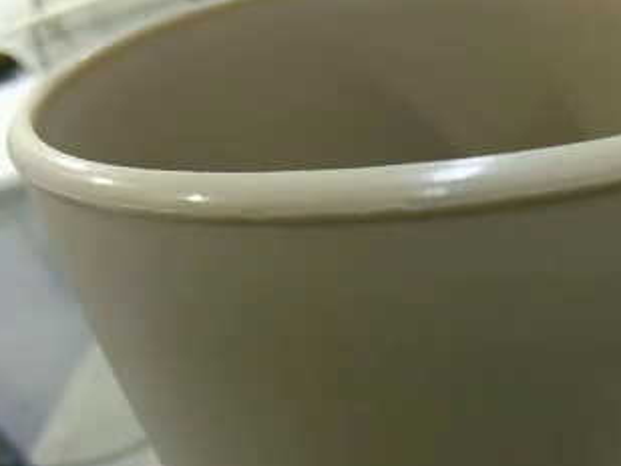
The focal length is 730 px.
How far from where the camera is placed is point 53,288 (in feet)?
8.58

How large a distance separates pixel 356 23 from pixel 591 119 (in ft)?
0.12

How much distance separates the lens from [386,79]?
0.351 feet

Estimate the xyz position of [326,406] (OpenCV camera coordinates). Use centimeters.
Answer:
(0.1, 1.3, 5.2)

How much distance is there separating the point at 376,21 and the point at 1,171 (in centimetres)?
76.7

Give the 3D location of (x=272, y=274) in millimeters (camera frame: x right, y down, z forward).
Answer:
(-3, 3, 48)

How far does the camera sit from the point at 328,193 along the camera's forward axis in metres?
0.04

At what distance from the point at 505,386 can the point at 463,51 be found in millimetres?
66

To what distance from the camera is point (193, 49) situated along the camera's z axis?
0.10m

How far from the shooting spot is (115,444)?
1732 mm

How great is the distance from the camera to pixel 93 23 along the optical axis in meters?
3.34

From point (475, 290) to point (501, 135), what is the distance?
6.5 cm

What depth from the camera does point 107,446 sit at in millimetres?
1730

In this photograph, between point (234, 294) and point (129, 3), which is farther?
point (129, 3)

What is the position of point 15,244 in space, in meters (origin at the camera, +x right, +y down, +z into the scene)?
(-1.331, 0.025, 3.141)

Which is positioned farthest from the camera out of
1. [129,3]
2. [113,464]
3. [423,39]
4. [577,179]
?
[129,3]

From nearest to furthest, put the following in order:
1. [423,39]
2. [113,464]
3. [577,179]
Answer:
1. [577,179]
2. [423,39]
3. [113,464]

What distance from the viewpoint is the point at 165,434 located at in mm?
64

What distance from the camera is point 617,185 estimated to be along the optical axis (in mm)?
44

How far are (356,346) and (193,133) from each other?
56 mm

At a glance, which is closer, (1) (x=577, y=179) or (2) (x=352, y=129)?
(1) (x=577, y=179)

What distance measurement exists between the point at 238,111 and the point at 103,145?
0.02 m

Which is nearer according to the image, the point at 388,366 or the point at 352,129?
the point at 388,366
